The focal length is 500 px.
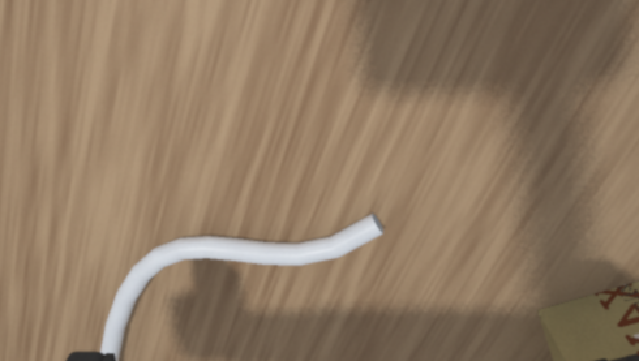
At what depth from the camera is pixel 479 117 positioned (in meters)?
0.137

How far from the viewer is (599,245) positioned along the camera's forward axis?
0.161 metres

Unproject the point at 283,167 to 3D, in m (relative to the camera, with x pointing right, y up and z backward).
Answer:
(-0.010, 0.004, -0.143)

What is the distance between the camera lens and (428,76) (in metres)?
0.130

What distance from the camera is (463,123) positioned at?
0.451ft

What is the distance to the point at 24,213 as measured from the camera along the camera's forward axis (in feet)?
0.484

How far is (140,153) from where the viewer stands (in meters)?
0.138

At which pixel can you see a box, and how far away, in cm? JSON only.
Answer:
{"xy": [621, 331], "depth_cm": 15.7}

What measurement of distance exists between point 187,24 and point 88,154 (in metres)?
0.049

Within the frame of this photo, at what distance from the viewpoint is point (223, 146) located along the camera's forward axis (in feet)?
0.454

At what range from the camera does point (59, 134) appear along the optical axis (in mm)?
134

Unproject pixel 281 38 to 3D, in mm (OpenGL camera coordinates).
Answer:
(-10, 36, -123)
